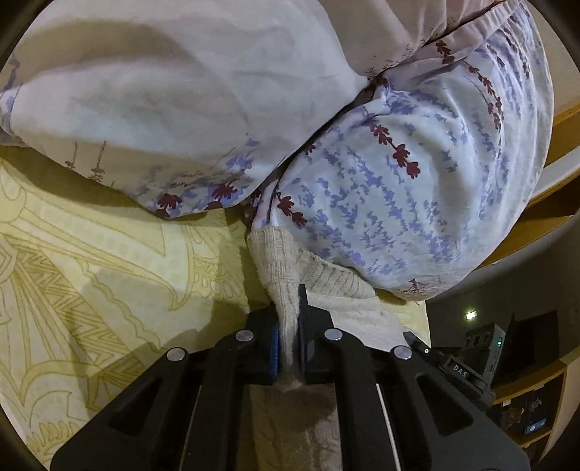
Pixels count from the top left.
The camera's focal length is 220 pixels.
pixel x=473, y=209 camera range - 12.2 cm
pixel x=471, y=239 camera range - 15.2 cm
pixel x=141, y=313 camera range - 7.8 cm
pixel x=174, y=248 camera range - 10.2 cm
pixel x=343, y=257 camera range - 13.1 cm
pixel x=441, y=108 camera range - 8.6 cm
